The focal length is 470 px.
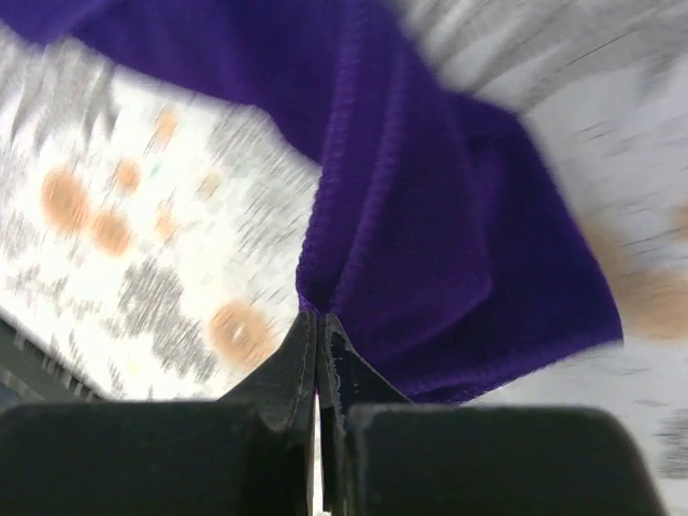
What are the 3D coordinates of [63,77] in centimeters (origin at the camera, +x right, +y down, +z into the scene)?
(-16.7, -10.7, 26.9)

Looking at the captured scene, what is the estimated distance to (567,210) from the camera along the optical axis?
19.8 cm

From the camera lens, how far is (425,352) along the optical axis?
0.198 metres

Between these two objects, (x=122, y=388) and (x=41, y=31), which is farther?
(x=122, y=388)

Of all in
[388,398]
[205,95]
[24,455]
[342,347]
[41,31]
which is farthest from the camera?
[41,31]

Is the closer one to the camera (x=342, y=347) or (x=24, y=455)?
(x=24, y=455)

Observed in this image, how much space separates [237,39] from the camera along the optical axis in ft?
0.725

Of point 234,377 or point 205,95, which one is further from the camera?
point 234,377

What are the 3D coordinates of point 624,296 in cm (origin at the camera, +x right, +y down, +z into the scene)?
(11.8, 1.6, 20.1)

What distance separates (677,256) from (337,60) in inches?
6.42

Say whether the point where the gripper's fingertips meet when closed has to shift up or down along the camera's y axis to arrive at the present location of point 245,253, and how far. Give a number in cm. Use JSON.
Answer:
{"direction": "up", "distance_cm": 2.2}

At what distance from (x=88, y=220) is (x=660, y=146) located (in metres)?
0.303

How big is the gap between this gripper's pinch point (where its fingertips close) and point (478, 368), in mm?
88

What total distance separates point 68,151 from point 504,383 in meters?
0.280

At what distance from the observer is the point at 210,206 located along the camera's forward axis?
0.256 m

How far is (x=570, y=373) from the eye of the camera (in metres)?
0.215

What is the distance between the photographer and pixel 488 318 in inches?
7.96

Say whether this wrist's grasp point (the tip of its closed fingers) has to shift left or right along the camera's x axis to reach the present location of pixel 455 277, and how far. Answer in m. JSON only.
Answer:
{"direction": "right", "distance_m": 0.054}

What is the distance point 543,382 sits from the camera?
0.719 ft

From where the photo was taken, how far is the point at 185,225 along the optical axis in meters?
0.264

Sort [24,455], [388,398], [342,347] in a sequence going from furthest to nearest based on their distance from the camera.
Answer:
[342,347], [388,398], [24,455]

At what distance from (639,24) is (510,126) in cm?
5.5

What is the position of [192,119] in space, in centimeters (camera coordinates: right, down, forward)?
(-8.2, -7.4, 24.8)

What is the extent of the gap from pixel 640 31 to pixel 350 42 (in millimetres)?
110

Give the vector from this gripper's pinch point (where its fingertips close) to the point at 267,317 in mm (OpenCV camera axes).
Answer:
(-35, 14, 111)

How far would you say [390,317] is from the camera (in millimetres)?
183

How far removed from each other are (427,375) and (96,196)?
224 mm
